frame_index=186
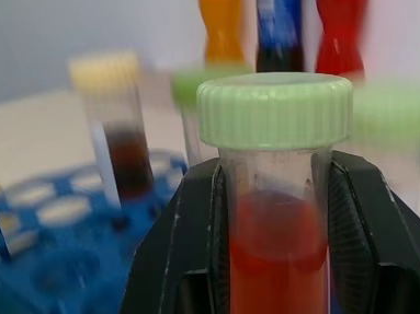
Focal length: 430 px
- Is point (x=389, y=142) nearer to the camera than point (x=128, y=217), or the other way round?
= point (x=389, y=142)
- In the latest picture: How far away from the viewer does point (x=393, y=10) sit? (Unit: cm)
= 50.9
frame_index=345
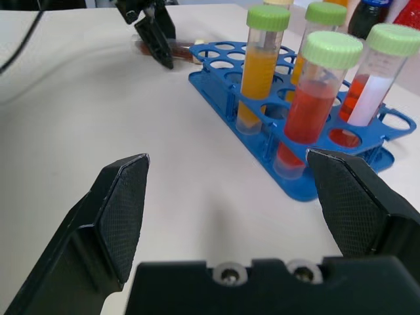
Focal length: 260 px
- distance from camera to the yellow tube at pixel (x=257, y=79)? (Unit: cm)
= 23.2
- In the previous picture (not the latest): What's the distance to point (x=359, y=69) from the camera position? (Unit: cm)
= 53.8
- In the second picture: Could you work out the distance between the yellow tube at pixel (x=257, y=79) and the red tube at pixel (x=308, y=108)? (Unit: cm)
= 6.6
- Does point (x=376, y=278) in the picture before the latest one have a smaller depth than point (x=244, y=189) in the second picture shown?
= Yes.
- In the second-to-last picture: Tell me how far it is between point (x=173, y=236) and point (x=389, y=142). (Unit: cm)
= 6.9
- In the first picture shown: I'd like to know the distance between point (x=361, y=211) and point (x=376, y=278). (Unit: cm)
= 1.5
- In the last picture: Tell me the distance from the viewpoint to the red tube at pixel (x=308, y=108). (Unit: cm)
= 18.3
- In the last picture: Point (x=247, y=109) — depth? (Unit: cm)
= 25.2
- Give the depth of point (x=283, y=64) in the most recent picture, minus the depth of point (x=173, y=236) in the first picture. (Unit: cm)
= 23.5
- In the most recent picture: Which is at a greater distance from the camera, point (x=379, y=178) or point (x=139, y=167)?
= point (x=139, y=167)
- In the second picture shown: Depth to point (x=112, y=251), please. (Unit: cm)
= 6.6
